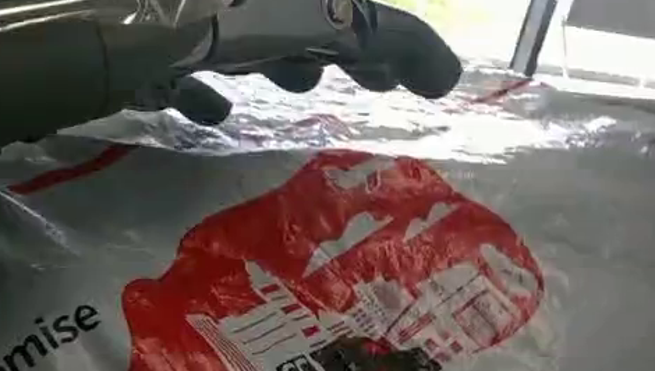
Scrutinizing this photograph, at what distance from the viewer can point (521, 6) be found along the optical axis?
9.855ft

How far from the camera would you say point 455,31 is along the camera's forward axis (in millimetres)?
3022

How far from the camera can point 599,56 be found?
10.473 feet

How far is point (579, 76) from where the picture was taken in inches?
128.03
